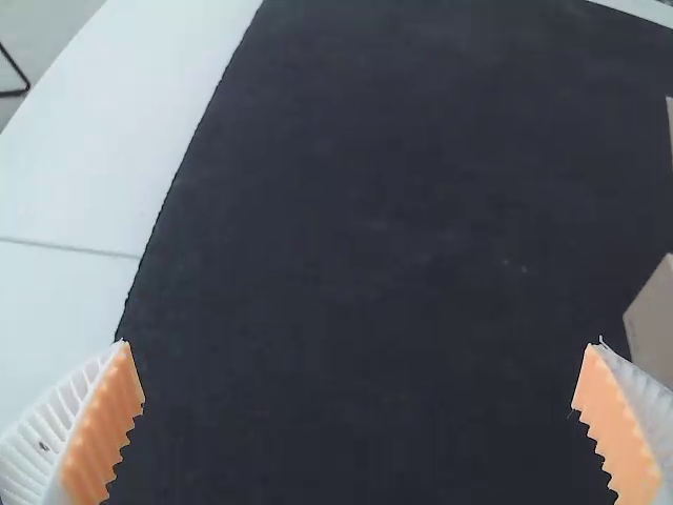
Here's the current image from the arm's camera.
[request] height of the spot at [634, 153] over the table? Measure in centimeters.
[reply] It's 0.0 cm up.
